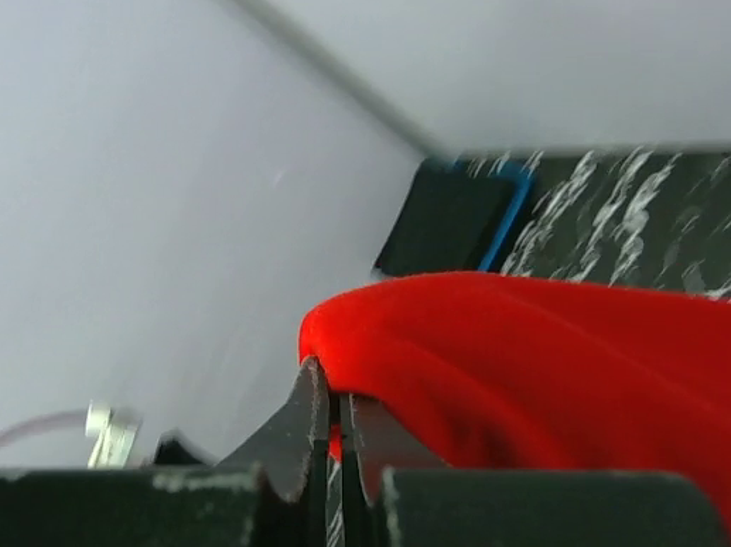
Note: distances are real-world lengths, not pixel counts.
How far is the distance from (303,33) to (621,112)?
0.463 meters

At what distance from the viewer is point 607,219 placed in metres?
0.740

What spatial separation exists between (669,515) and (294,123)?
2.943 feet

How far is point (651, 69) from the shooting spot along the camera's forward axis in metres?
0.609

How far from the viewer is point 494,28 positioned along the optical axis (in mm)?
653

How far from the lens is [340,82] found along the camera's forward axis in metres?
0.904

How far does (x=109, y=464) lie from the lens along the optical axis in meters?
0.443

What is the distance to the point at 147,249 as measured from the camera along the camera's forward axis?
31.15 inches

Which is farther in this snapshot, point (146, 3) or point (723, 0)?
point (146, 3)

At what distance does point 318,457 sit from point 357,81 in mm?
893

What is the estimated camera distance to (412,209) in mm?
1005

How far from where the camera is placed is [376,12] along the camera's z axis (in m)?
0.719

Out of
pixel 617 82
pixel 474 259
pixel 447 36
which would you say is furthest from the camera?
pixel 474 259

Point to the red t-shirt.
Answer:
(577, 375)

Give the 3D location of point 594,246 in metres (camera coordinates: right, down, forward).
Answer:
(0.299, -0.035, 0.736)

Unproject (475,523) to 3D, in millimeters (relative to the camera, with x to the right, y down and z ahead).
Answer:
(6, 15, 32)

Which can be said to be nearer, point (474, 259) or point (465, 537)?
point (465, 537)

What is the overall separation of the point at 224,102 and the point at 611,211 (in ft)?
1.847
